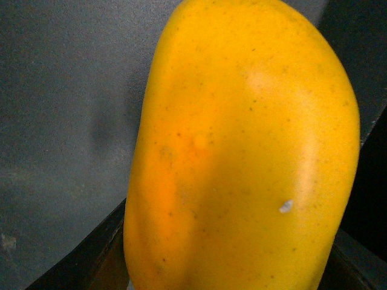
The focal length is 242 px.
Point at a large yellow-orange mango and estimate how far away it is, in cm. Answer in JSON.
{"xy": [242, 157], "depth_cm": 5.7}
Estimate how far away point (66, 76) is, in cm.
11.4
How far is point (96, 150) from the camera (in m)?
0.129
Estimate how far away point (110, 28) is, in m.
0.108
